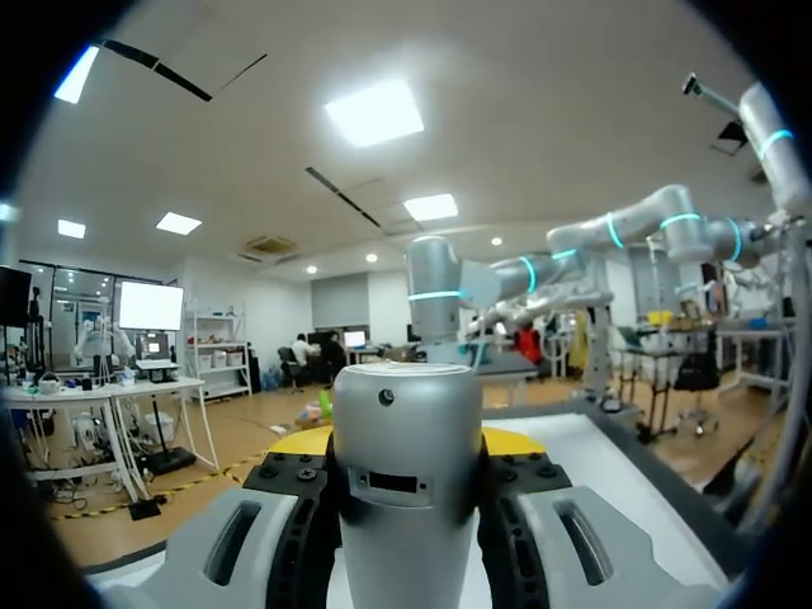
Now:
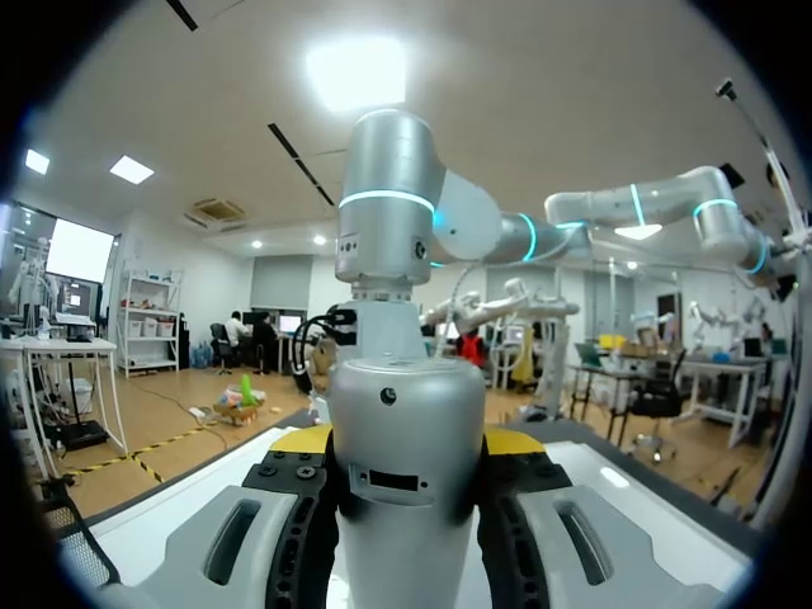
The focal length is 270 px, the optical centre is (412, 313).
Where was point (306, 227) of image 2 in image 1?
[357, 249]
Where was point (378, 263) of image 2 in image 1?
[434, 328]
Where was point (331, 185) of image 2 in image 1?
[374, 210]
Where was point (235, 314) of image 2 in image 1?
[300, 336]
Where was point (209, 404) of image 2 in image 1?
[290, 420]
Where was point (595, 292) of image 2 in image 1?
[638, 270]
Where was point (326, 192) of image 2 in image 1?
[371, 216]
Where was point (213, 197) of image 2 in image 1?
[263, 235]
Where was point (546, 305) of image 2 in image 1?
[582, 297]
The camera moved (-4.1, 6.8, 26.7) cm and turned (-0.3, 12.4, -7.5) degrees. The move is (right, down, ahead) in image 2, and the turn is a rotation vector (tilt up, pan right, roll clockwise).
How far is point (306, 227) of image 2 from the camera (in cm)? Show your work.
In image 1: (357, 249)
Lens distortion: too large to triangulate
Estimated depth: about 394.6 cm
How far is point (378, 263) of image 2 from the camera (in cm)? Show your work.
In image 1: (434, 328)
Lens distortion: small
With the camera's turn undone = (434, 328) rotated by (0.3, -12.4, 7.5) degrees = (373, 326)
Disparity in y = 326 - 263 = 63 px
Pixels from centre = 326 - 313 = 13 px
Depth = (focal length * move down - pixels from centre * move ahead) / disparity = (270 * 6.8 - 13 * 26.7) / 63 = (1836 - 347.1) / 63 = 1488.9 / 63 = 23.6 cm
